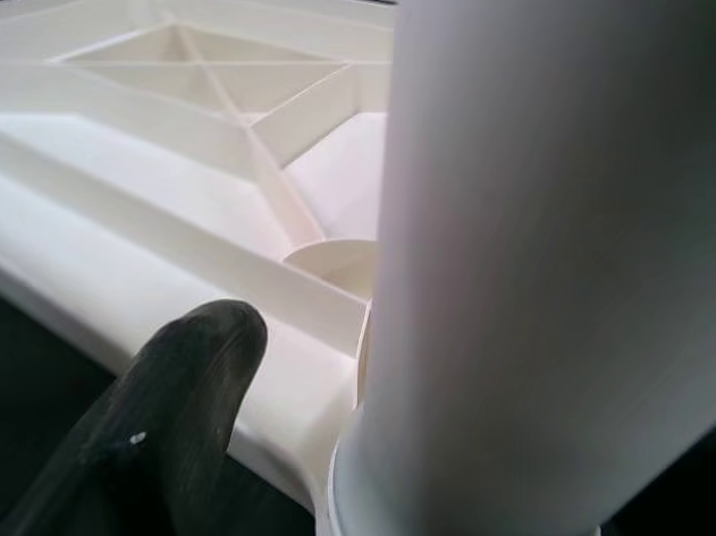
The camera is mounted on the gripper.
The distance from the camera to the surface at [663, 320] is 5 cm.
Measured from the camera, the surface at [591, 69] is 4 cm away.
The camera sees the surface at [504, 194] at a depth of 4 cm.
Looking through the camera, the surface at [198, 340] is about 7 cm away.
